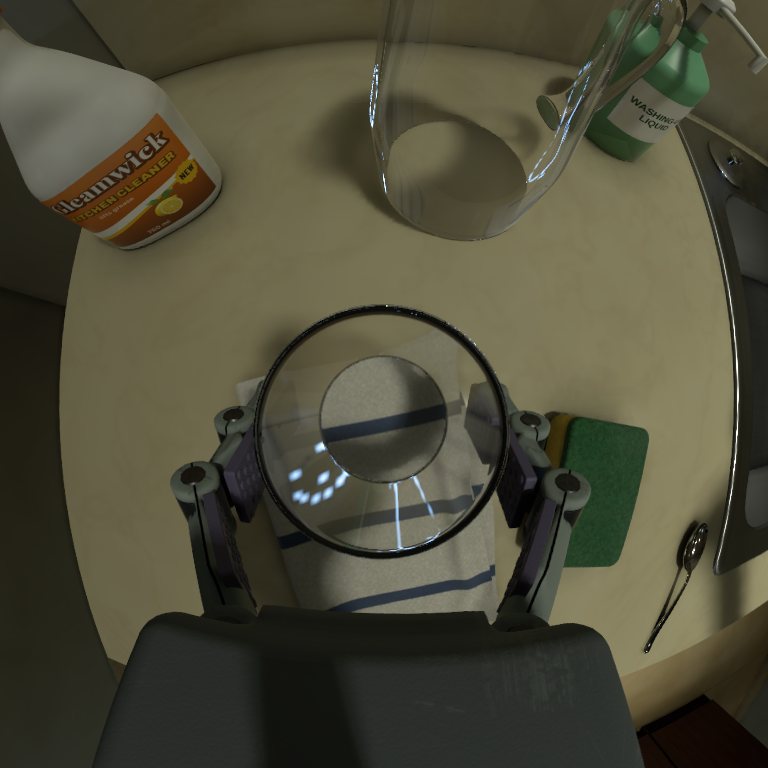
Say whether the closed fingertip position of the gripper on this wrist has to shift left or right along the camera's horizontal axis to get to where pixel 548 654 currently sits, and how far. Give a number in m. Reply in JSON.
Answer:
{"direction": "right", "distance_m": 0.024}

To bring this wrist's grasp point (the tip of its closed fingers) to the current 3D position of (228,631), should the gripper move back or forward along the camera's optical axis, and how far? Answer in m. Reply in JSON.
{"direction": "back", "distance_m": 0.098}

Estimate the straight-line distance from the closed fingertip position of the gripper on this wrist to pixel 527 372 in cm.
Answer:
12.5

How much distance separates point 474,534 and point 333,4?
0.443 metres

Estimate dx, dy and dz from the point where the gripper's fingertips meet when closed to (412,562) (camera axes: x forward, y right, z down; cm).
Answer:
(7.4, 1.9, 10.3)

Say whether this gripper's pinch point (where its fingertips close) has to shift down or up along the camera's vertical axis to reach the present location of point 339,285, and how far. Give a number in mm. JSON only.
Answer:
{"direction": "up", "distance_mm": 76}

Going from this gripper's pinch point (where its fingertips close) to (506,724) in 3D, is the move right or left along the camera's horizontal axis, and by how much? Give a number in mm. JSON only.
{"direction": "right", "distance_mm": 16}

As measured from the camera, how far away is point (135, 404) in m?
0.221

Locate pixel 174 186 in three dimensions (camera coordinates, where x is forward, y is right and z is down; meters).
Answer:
(0.180, -0.136, -0.128)

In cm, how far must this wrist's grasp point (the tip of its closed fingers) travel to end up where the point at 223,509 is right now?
7.0

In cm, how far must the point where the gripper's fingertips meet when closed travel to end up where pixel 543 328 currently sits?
14.3

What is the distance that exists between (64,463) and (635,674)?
7.445 feet

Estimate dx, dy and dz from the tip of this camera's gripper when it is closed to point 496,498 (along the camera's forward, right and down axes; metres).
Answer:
(0.078, 0.074, 0.061)

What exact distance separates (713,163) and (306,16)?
17.73 inches

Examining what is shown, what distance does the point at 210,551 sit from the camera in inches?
2.69

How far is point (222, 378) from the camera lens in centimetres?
22.1

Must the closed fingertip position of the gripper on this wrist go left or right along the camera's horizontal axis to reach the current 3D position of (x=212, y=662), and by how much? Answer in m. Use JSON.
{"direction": "left", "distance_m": 0.023}

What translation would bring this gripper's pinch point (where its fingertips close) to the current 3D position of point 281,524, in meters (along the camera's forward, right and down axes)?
(0.068, -0.064, 0.075)

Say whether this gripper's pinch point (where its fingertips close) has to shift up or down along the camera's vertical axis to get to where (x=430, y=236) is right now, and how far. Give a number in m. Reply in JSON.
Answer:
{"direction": "up", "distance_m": 0.111}

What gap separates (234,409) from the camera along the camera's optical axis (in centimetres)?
11.9
